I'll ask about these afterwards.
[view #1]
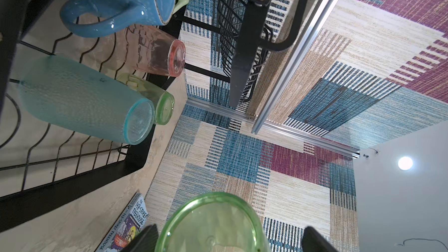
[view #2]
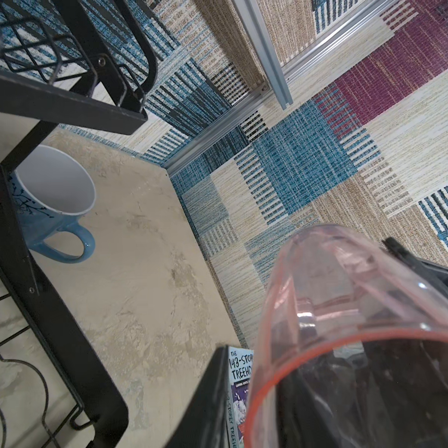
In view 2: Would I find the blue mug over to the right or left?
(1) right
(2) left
(2)
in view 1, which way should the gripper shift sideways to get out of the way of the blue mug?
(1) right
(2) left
(1)
